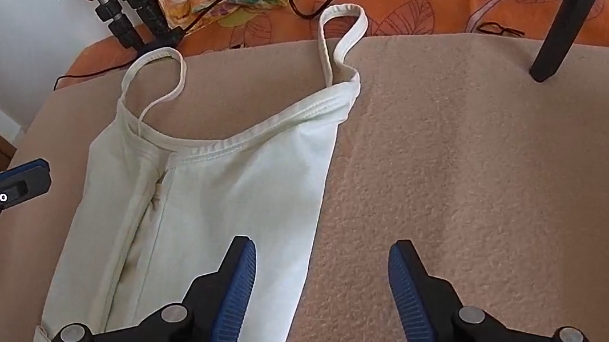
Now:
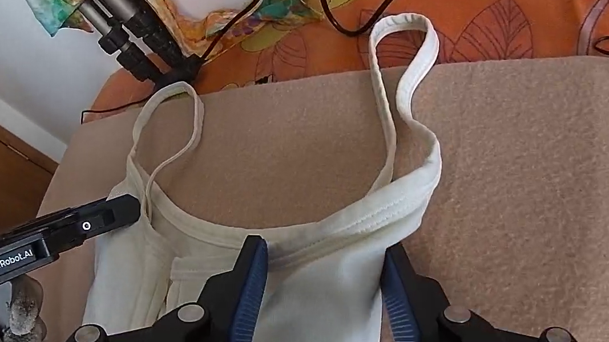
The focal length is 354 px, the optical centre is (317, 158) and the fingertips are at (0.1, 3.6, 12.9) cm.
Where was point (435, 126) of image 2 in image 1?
[359, 72]
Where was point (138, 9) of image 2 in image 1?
out of view
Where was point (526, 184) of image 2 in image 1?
[416, 103]
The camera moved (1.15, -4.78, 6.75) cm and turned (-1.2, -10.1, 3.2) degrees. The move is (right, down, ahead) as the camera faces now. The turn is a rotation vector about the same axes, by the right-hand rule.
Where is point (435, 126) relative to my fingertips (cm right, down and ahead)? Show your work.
Same point in image 1: (359, 72)
Lens distortion: small
With the camera's turn undone = (359, 72) rotated by (1.2, 10.1, -3.2) degrees = (419, 57)
Parallax in y = 57 − 126 = -69 px
Pixels from centre = 57 − 158 = -101 px
Depth = (focal length × move down − pixels from centre × move ahead) ÷ parallax = (354 × (-4.78) − (-101) × 6.75) ÷ (-69) = (-1692.12 − (-681.75)) ÷ (-69) = -1010.37 ÷ (-69) = 14.6 cm
Right of the camera ≈ 5.1 cm
Down from the camera ≈ -1.4 cm
From the fingertips = (right, down, depth) − fingertips = (5.1, -1.4, 14.6) − (0.1, 3.6, 12.9) = (5.0, -5.0, 1.7) cm
Between the fingers? no
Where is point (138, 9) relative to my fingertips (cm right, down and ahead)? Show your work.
Same point in image 1: out of view, so can't triangulate
Estimated depth ≈ 24.4 cm
Right of the camera ≈ -14.6 cm
Down from the camera ≈ -12.2 cm
From the fingertips = (right, down, depth) − fingertips = (-14.6, -12.2, 24.4) − (0.1, 3.6, 12.9) = (-14.7, -15.8, 11.5) cm
Between the fingers? no
